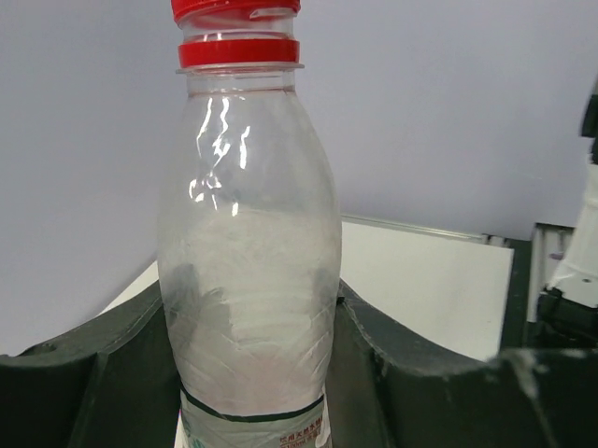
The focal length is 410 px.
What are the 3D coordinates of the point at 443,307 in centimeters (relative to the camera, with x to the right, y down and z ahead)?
(24.4, 14.3, 70.3)

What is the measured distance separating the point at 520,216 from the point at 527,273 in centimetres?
13.9

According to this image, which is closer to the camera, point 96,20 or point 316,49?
point 96,20

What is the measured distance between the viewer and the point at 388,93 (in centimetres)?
80.7

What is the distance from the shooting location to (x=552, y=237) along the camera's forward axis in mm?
807

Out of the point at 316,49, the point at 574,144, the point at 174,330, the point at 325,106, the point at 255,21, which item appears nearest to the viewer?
the point at 255,21

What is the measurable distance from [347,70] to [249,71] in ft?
2.578

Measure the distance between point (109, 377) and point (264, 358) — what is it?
0.040 metres

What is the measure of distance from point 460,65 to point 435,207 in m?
0.298

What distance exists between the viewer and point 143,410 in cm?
8.6

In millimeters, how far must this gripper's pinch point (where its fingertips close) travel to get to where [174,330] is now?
47

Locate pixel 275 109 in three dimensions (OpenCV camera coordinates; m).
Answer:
(-0.006, -0.026, 0.092)

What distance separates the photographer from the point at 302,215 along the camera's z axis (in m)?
0.095

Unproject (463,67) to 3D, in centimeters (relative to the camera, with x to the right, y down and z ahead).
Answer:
(28.6, -27.2, 72.5)

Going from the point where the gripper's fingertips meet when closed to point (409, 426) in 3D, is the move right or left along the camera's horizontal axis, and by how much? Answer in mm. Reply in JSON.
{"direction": "right", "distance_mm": 31}

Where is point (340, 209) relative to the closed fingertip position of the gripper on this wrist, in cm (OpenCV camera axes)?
(11.7, -5.4, 87.0)

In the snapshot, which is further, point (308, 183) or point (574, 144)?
point (574, 144)

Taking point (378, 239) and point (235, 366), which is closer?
point (235, 366)

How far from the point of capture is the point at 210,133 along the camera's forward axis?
9.0 cm

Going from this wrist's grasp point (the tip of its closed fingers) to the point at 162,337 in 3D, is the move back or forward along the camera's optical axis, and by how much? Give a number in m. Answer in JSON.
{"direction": "back", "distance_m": 0.049}

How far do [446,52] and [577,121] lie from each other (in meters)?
0.244

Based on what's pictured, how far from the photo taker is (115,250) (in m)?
0.809

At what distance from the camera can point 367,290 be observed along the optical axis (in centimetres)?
75.6

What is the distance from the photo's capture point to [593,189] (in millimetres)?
418

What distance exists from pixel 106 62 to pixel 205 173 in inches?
30.13

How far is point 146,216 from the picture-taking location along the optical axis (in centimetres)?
87.1

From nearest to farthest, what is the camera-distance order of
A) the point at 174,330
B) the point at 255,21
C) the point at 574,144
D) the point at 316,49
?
the point at 255,21 < the point at 174,330 < the point at 574,144 < the point at 316,49
